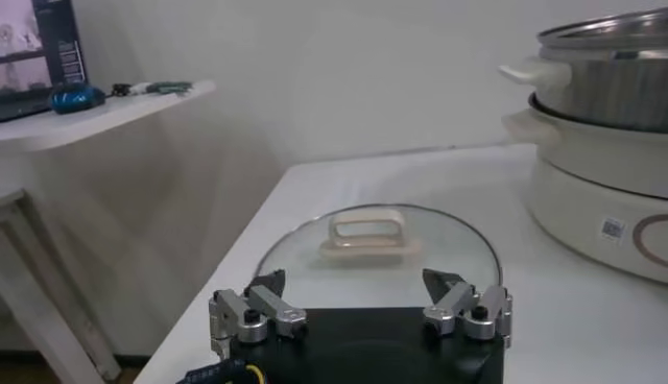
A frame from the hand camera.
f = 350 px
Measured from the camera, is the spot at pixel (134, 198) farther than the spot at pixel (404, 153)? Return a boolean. True
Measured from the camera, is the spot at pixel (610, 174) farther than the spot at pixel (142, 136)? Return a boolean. False
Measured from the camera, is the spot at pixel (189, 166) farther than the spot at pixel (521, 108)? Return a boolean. True
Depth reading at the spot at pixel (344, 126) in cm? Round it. 74 cm
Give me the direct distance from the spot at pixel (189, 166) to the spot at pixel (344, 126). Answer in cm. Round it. 40 cm
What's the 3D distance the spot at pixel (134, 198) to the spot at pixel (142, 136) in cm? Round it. 19 cm
